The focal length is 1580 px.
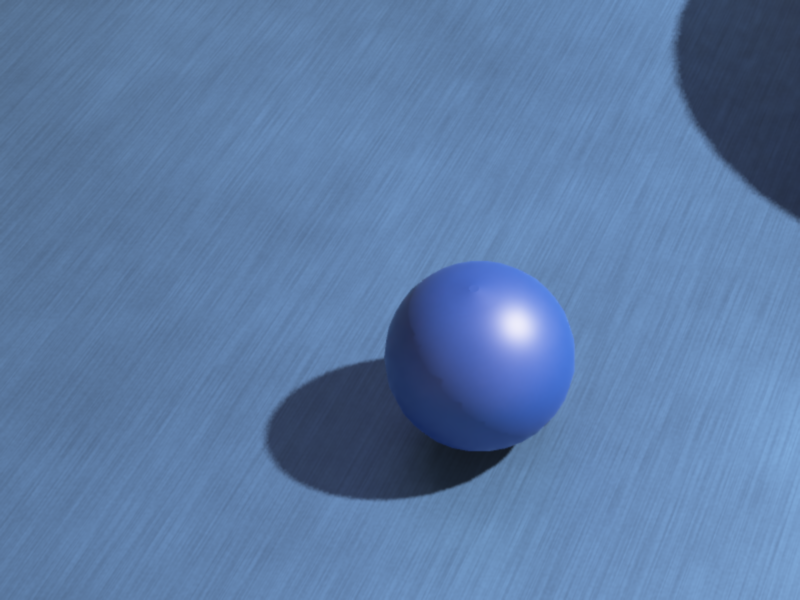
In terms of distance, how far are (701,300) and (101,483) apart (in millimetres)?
142

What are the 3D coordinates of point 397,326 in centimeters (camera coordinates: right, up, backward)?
(-0.1, -0.5, -32.4)

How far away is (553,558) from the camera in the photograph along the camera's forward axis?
1.043 feet

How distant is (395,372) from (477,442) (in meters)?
0.022

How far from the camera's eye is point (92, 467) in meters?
0.346

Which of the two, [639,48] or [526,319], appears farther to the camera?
[639,48]

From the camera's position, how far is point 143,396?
359 mm

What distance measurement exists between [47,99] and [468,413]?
0.614ft

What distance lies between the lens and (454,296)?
31.7 centimetres

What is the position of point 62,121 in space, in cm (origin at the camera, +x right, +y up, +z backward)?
(-9.3, 4.9, -43.5)

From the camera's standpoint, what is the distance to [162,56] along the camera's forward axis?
452mm

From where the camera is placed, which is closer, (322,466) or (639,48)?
(322,466)

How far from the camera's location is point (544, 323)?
1.042 ft

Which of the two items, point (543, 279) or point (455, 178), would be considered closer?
point (543, 279)

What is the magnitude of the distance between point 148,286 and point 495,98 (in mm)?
108

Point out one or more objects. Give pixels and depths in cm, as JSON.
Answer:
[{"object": "ball", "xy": [479, 356], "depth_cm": 31.1}]

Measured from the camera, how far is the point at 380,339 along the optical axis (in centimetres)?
36.5

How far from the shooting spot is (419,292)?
324 mm
